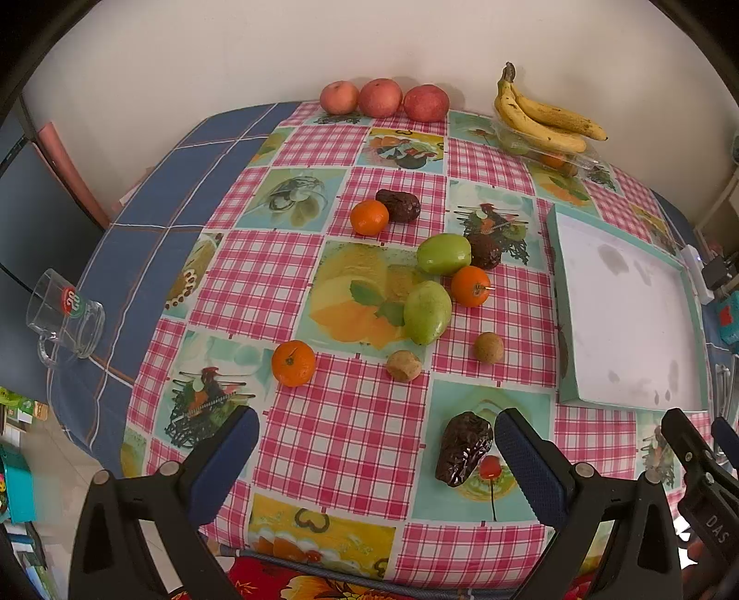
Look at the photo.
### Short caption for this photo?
Fruit scattered on a patterned tablecloth

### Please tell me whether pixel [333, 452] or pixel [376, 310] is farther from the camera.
pixel [376, 310]

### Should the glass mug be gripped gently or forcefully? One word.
Gently

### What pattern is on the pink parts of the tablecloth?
They have a pink and white checked pattern.

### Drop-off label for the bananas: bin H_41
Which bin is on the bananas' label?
Bin H_41

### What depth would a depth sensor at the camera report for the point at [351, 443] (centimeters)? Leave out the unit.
20.3

